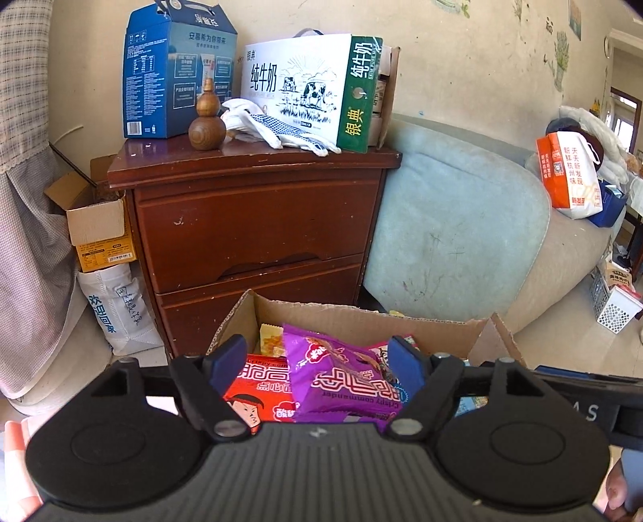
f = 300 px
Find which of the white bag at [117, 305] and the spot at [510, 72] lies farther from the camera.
The spot at [510, 72]
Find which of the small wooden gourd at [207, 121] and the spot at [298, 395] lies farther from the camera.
The small wooden gourd at [207, 121]
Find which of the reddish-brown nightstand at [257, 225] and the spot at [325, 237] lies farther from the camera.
The spot at [325, 237]
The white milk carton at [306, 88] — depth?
~45.4 centimeters
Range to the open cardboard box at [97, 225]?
~42.8 centimeters
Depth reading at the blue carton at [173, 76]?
~39.8 centimeters
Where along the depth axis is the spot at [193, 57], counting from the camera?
~41.9 centimeters
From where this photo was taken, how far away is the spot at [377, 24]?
~67.6 centimeters
